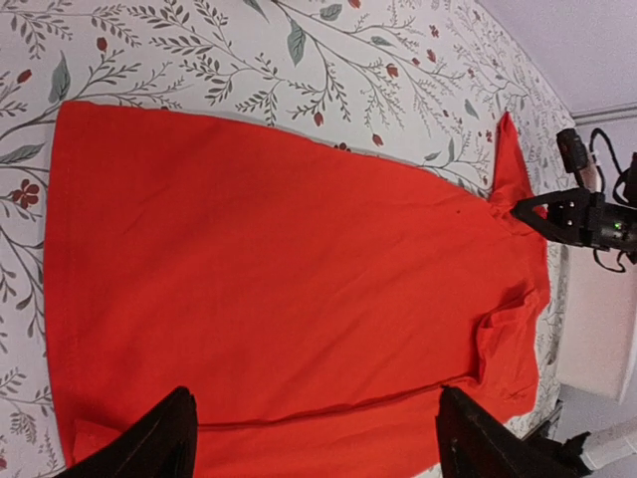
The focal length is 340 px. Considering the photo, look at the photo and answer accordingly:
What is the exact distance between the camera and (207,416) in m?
0.19

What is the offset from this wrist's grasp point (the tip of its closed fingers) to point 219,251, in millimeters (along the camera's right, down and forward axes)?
(-56, -42, 98)

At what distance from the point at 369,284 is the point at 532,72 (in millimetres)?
541

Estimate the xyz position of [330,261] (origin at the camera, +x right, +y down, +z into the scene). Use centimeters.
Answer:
(1.1, 1.8, 23.5)

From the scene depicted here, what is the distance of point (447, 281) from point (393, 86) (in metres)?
0.19

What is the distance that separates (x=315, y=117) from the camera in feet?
0.76

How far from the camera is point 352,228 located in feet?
0.80

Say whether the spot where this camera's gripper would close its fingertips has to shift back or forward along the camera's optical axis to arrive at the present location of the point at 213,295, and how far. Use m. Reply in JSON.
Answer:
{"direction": "forward", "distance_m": 0.096}

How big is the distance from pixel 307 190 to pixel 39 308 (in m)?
0.18

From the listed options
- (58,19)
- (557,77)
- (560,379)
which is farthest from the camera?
(557,77)

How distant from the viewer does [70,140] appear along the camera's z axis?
14.2 cm

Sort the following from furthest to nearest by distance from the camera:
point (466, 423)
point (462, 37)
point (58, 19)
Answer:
1. point (462, 37)
2. point (58, 19)
3. point (466, 423)

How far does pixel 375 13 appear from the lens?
267 mm

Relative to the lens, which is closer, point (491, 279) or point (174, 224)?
point (174, 224)

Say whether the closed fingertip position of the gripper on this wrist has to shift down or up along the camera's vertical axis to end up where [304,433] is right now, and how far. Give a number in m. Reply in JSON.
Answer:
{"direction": "down", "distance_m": 0.092}

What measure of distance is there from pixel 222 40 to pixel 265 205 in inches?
4.51

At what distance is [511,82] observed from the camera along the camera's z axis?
42.0cm

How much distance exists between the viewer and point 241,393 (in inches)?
7.79

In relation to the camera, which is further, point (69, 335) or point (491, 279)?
point (491, 279)

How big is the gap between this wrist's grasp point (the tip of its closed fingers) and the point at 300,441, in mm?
157

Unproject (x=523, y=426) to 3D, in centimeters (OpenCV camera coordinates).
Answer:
(38.2, 35.3, 47.6)

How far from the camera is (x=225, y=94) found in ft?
0.64

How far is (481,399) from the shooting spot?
1.147ft

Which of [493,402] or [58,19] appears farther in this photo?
[493,402]

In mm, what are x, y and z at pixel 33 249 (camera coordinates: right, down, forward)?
(-149, 8, 136)

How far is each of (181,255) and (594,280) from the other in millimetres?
637

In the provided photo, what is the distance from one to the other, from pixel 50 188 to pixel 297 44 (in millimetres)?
190
